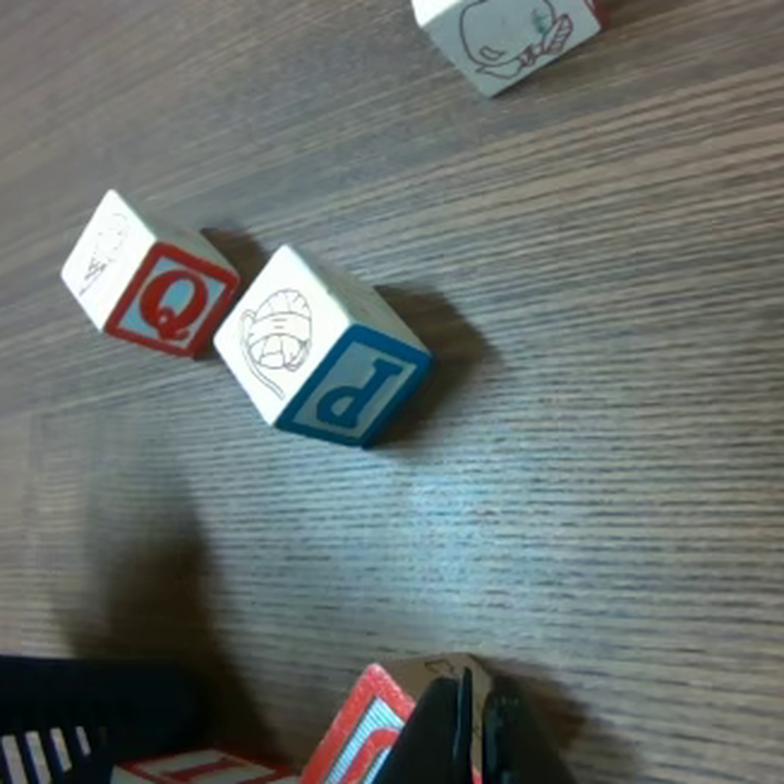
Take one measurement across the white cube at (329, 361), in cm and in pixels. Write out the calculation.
Real size: about 4.2 cm
Edge pixels: (242, 298), (397, 411)
Size in pixels = sqrt((397 - 242)^2 + (411 - 298)^2) = 192 px
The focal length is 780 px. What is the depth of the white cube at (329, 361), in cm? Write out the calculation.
Distance from the camera = focal length * real size / size in pixels = 780 * 4.2 / 192 = 17.1 cm
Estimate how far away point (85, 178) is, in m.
0.27
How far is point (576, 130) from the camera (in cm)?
17.0
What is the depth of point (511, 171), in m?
0.18
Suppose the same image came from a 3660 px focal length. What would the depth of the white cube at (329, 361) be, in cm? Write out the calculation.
Distance from the camera = focal length * real size / size in pixels = 3660 * 4.2 / 192 = 80.1 cm
